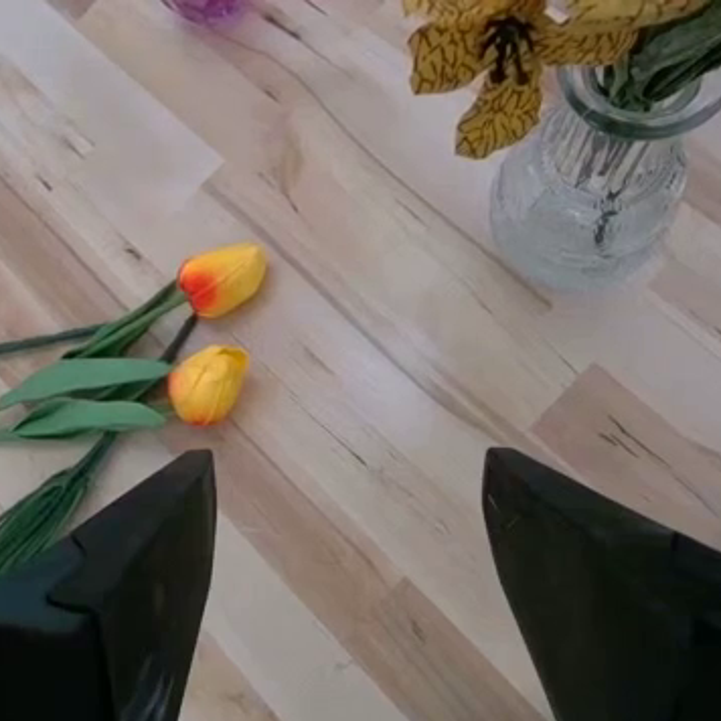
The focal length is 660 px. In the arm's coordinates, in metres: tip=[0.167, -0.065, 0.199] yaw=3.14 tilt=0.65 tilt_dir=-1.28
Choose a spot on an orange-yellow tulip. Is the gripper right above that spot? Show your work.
Orange-yellow tulip: at (207, 377)
Spot straight below the gripper: (411, 519)
Gap right in the picture ≈ -0.088 m
Gap up in the picture ≈ 0.063 m
Picture right, in the arm's axes = (cos(yaw), sin(yaw)) = (cos(3.14), sin(3.14)) = (-1.000, 0.002)
Picture up, in the arm's axes = (-sin(yaw), cos(yaw)) = (-0.002, -1.000)
Move = gap right × picture right + gap up × picture up = -0.088 × (-1.000, 0.002) + 0.063 × (-0.002, -1.000) = (0.088, -0.063) m
New position = tip + move = (0.167, -0.065) + (0.088, -0.063) = (0.255, -0.128) m
Distance to move = √(0.088² + (-0.063)²) = 0.108 m
Lined up (within 0.02 m)? 0.108 ≥ 0.02, so no
